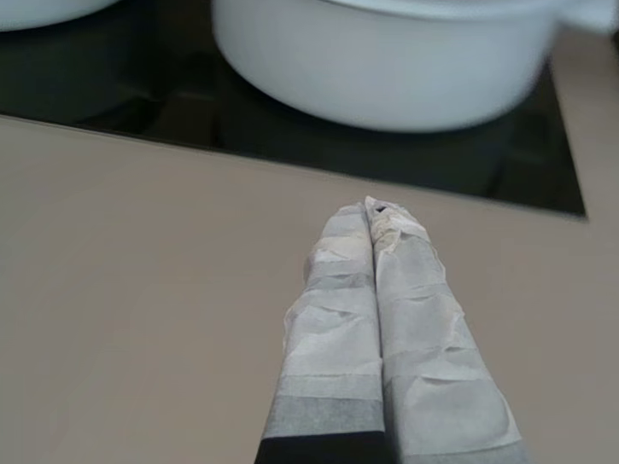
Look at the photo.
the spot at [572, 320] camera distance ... 34.0 cm
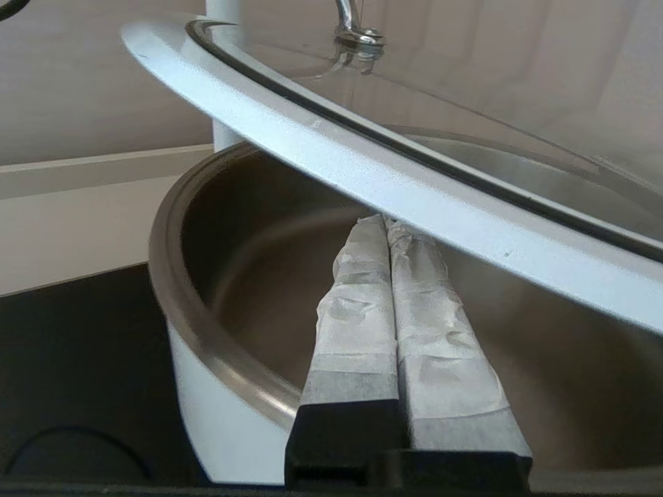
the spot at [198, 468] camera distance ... 22.9 cm
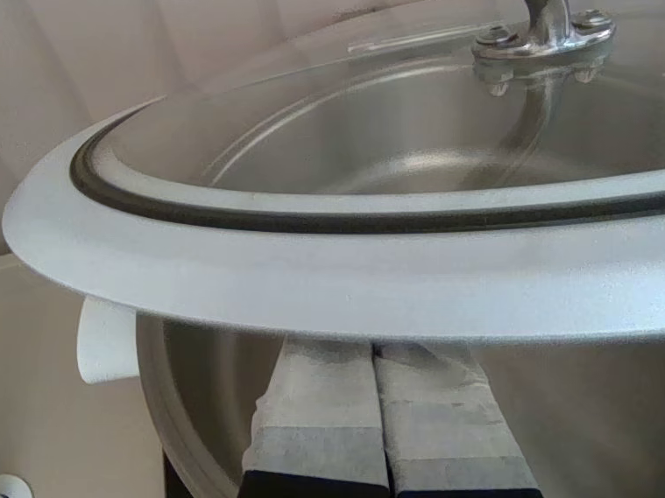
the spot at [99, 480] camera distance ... 32.3 cm
